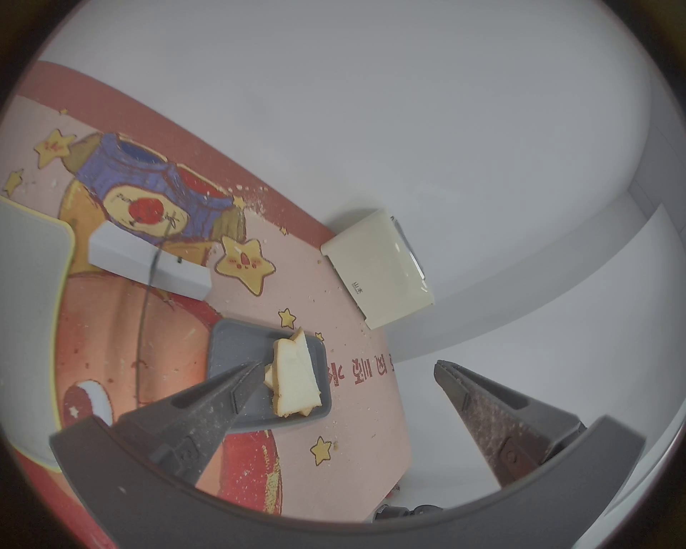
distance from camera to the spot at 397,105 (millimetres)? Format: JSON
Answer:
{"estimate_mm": 304}
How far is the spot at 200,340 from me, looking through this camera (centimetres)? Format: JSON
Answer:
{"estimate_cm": 20.5}
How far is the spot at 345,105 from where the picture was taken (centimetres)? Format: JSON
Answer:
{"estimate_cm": 28.5}
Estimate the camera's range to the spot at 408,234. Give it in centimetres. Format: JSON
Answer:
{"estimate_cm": 55.2}
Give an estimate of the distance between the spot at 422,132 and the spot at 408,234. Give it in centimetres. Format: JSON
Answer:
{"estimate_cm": 28.9}
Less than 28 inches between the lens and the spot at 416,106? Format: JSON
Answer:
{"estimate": true}
